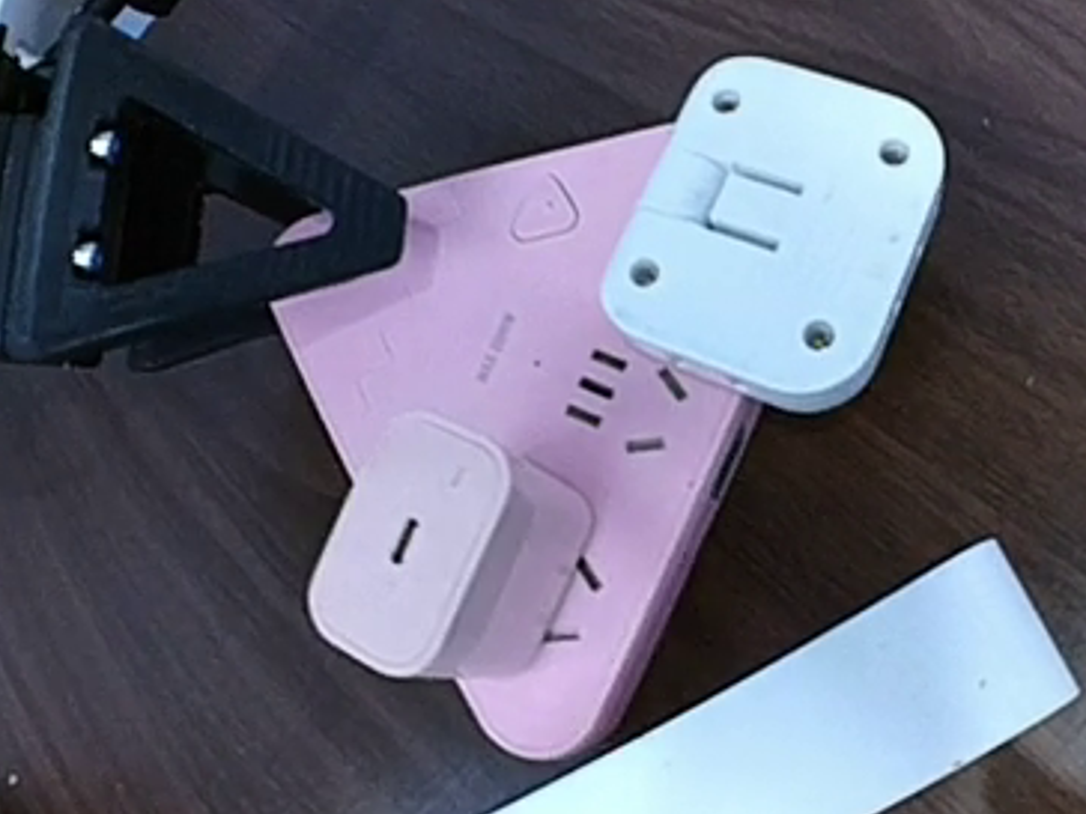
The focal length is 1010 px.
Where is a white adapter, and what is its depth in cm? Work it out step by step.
Position in the image: (774, 243)
Edges: (655, 171), (908, 284)
Apparent size = √((908 − 655)² + (284 − 171)²) = 277 px
Real size ≈ 5.3 cm
Depth = focal length × real size / apparent size = 1010 × 5.3 / 277 = 19.3 cm
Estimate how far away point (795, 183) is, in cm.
18.5
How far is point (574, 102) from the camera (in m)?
0.28
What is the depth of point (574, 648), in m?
0.18
